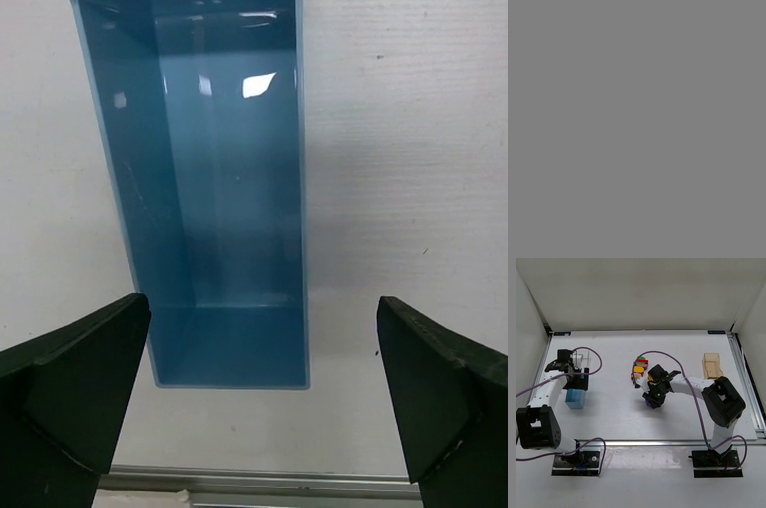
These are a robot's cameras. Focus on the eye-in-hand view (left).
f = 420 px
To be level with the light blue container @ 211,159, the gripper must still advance 98 millimetres.
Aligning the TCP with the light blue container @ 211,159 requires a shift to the left.
